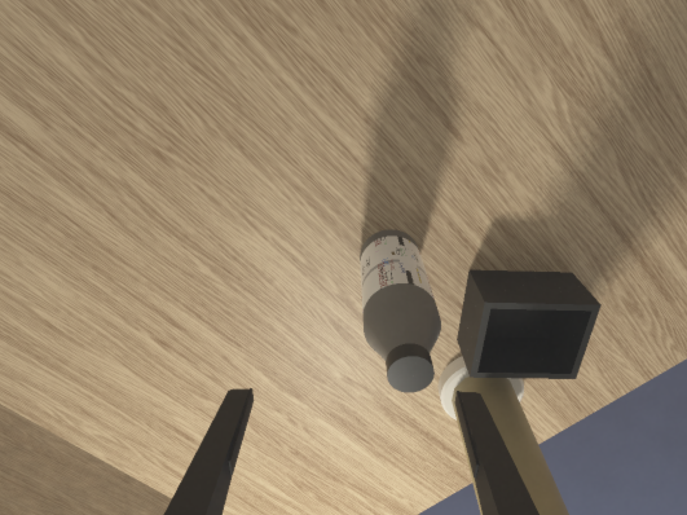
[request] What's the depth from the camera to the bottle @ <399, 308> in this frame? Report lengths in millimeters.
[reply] ~318 mm
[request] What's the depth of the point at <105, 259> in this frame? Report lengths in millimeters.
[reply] ~445 mm
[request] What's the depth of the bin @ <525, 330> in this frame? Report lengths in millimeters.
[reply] ~474 mm
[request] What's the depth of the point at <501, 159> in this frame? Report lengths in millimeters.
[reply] ~399 mm
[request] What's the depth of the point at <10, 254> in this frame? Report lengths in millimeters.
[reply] ~443 mm
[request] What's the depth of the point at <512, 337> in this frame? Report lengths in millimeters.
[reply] ~478 mm
